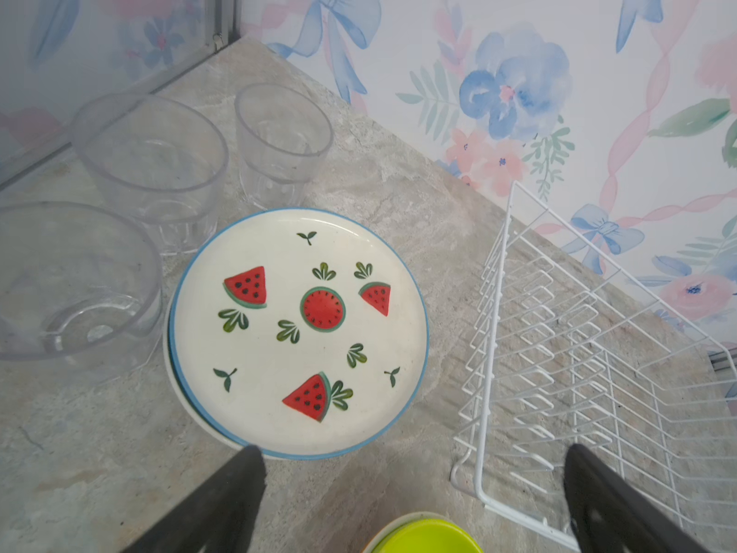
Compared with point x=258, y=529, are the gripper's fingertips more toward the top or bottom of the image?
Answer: top
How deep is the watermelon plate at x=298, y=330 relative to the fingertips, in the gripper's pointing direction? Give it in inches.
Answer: 6.2
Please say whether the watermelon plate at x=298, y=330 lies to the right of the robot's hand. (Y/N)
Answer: N
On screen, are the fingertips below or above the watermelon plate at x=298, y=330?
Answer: below
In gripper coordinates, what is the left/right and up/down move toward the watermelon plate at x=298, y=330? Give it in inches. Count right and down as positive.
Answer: (-3.8, 2.4)
